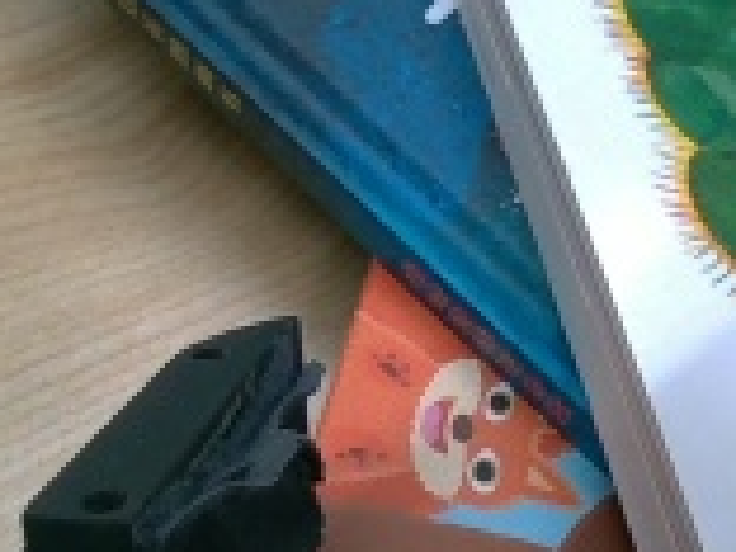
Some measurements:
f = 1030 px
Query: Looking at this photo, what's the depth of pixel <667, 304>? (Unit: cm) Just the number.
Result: 11.6
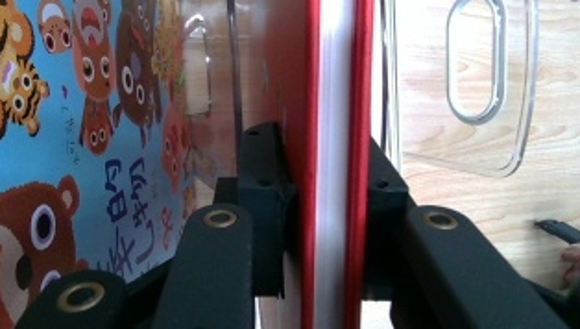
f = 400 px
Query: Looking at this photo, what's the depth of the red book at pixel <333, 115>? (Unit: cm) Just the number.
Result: 7.3
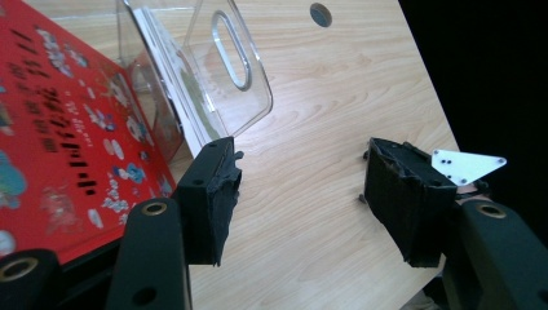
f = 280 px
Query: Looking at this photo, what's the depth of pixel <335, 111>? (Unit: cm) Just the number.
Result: 47.6
